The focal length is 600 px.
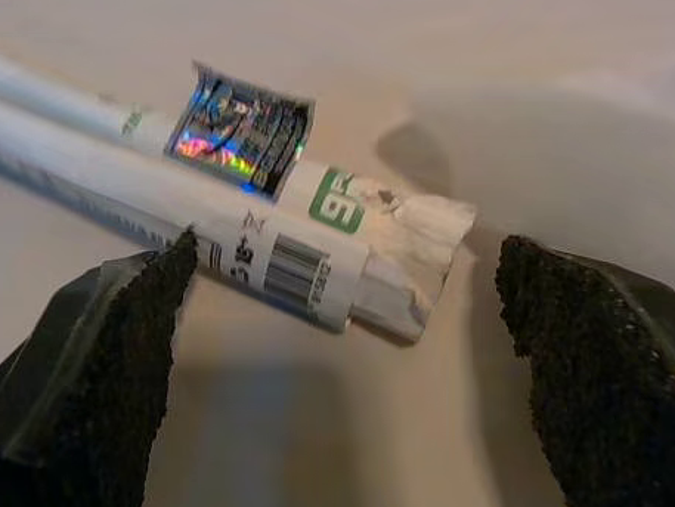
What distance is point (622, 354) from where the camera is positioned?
0.236 feet

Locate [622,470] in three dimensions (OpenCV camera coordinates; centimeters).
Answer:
(3.3, 2.5, 7.4)

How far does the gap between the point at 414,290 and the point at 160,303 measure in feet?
0.14

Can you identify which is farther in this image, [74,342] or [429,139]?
[429,139]

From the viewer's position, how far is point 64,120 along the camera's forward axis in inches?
4.45

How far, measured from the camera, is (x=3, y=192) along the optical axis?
0.387ft

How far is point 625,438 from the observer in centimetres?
7.3

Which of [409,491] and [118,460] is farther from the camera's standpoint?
[409,491]

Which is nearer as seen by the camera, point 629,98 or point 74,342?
point 74,342

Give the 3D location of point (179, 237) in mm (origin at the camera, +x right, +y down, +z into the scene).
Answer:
(-29, -3, 107)

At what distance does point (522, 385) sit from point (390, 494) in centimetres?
2.8

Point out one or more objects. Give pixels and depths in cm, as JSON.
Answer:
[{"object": "white wrapper", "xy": [152, 176], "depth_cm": 10.7}]

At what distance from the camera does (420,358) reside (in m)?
0.11

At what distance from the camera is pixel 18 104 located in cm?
11.4

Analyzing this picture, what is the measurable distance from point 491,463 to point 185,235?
63 millimetres

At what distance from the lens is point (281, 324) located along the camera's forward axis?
0.11 metres

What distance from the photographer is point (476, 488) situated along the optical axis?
0.311ft

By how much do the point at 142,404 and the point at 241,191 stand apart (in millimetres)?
43
